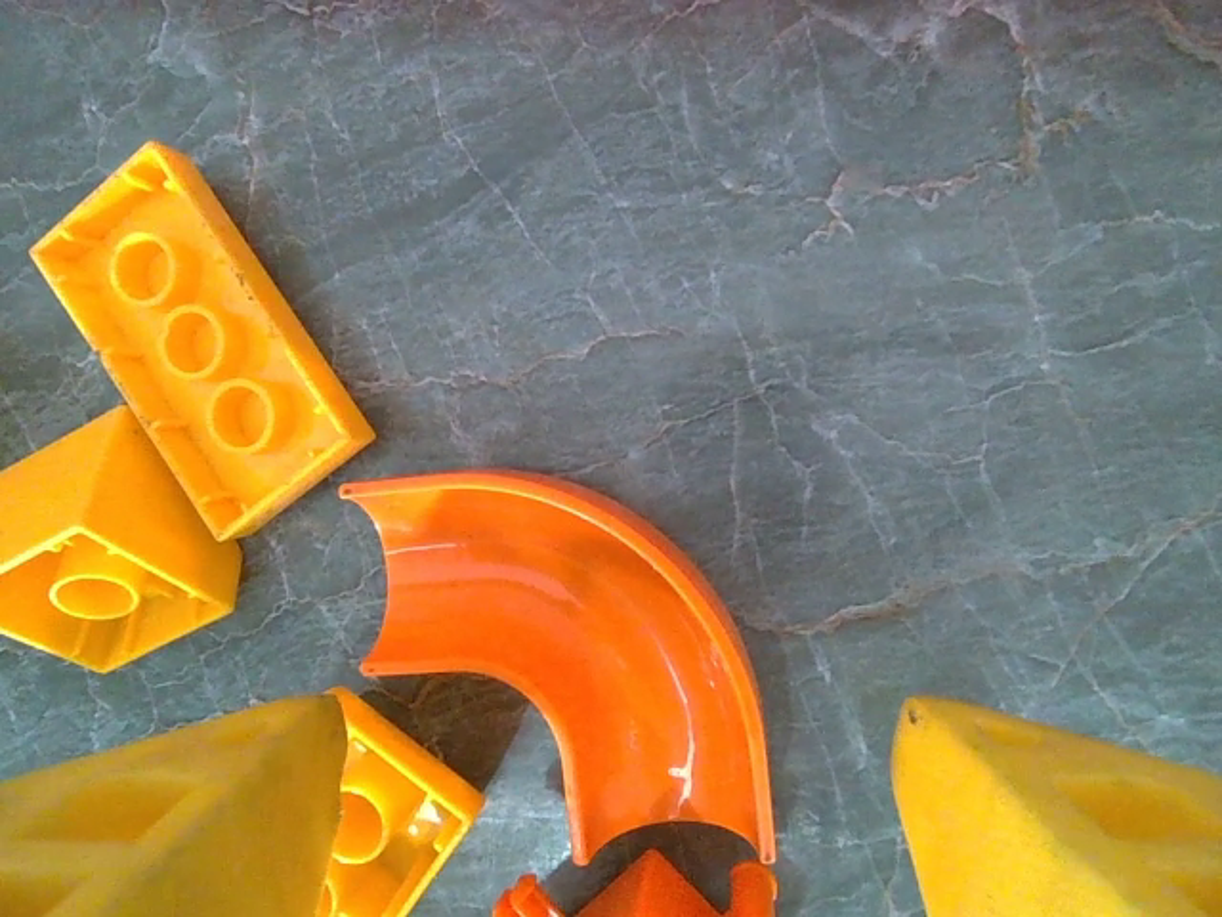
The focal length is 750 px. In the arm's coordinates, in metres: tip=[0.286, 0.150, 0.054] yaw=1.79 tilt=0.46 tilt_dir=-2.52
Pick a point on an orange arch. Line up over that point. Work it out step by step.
Orange arch: pixel (573, 631)
Spot straight below the gripper: (657, 659)
Offset right in the image: about -0.014 m
Offset up in the image: about 0.004 m
Image right, in the arm's axes = (cos(yaw), sin(yaw)) = (cos(1.79), sin(1.79)) = (-0.217, 0.976)
Image up, in the arm's axes = (-sin(yaw), cos(yaw)) = (-0.976, -0.217)
Move = offset right * image right + offset up * image up = -0.014 * (-0.217, 0.976) + 0.004 * (-0.976, -0.217) = (-0.001, -0.015) m
New position = tip + move = (0.286, 0.150) + (-0.001, -0.015) = (0.285, 0.135) m
Distance to move = sqrt((-0.001)^2 + (-0.015)^2) = 0.015 m
Lined up to begin with (within 0.02 m)? 0.015 < 0.02, so yes
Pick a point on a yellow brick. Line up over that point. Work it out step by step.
Yellow brick: pixel (392, 822)
Spot straight below the gripper: (657, 659)
Offset right in the image: about -0.041 m
Offset up in the image: about -0.025 m
Image right, in the arm's axes = (cos(yaw), sin(yaw)) = (cos(1.79), sin(1.79)) = (-0.217, 0.976)
Image up, in the arm's axes = (-sin(yaw), cos(yaw)) = (-0.976, -0.217)
Move = offset right * image right + offset up * image up = -0.041 * (-0.217, 0.976) + (-0.025) * (-0.976, -0.217) = (0.033, -0.035) m
New position = tip + move = (0.286, 0.150) + (0.033, -0.035) = (0.319, 0.115) m
Distance to move = sqrt(0.033^2 + (-0.035)^2) = 0.048 m
Lined up to begin with (within 0.02 m)? 0.048 >= 0.02, so no
